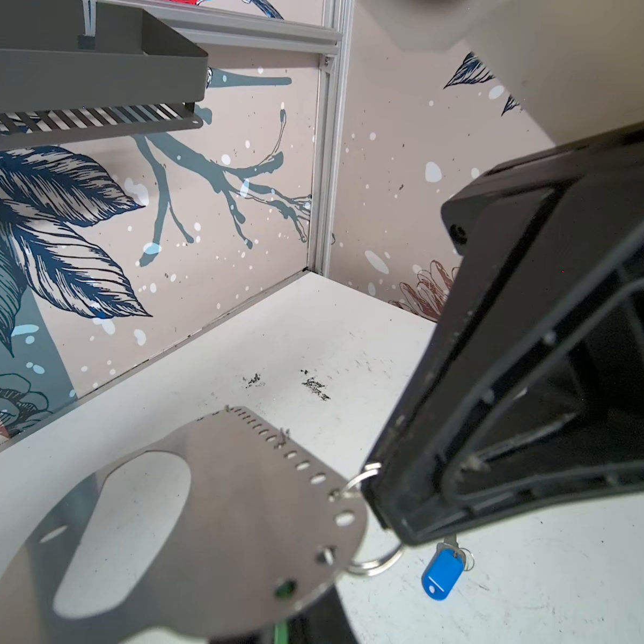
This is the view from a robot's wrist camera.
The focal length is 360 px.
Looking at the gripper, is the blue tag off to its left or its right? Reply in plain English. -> To center on the blue tag, the arm must translate right.
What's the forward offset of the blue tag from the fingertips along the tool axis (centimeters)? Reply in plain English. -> The approach depth from the fingertips to the blue tag is about 13.6cm.
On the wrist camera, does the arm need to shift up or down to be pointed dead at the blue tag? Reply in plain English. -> Aiming the end effector at the blue tag requires, in the camera image, a move down.
